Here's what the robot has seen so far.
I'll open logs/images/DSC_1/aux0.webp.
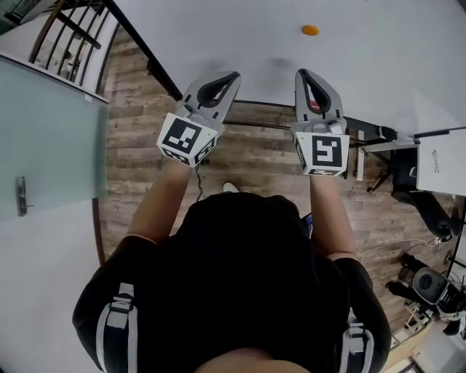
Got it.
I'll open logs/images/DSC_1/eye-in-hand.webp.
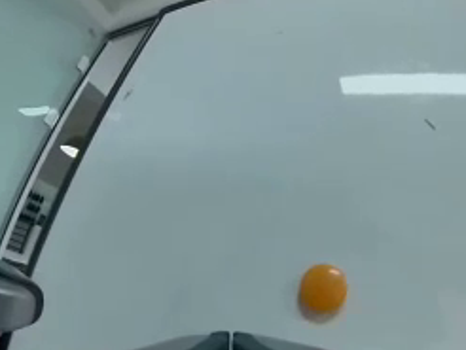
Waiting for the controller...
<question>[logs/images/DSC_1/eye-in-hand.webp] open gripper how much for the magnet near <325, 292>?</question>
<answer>0.031m.</answer>
